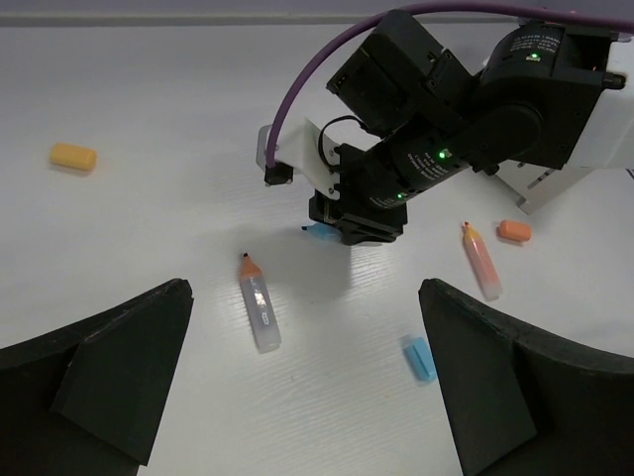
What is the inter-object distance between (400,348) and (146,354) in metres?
0.344

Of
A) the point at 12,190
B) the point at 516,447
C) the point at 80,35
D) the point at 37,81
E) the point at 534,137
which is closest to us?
the point at 516,447

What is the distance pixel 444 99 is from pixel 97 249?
0.342 metres

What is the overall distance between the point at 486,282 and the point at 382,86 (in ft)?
1.021

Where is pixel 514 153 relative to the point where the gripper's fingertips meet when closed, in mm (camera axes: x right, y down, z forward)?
(130, -74, 95)

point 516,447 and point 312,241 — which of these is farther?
point 312,241

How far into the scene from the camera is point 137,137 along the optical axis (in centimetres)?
44.5

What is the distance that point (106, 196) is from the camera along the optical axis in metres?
0.405

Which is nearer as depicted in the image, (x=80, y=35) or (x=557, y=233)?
(x=80, y=35)

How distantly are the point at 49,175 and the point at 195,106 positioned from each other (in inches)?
7.21

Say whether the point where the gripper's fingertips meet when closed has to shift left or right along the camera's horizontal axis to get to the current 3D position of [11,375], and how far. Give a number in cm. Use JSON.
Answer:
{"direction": "left", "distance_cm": 4.7}

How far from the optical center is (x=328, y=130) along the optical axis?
1.724 ft

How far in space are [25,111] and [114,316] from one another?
1.471 ft

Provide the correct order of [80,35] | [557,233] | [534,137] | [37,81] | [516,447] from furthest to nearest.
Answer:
[557,233]
[80,35]
[37,81]
[534,137]
[516,447]

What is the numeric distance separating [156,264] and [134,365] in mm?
305

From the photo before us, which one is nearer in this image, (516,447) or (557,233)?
(516,447)

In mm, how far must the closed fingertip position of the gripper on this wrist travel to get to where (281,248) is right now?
286

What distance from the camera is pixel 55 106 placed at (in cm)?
43.5

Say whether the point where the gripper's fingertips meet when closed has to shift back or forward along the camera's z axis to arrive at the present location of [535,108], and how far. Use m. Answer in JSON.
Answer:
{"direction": "forward", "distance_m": 0.072}

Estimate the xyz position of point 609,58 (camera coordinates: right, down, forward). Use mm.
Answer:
(161, -103, 214)

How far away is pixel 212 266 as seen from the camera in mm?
404

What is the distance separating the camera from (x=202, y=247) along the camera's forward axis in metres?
0.410

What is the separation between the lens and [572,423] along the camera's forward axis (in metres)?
0.062

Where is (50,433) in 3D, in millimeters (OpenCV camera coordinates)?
(-52, 37, 75)

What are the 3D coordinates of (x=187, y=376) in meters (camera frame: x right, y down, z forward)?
(-0.121, 0.122, 0.354)

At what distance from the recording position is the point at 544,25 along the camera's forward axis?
237 mm

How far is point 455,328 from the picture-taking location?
0.377 ft
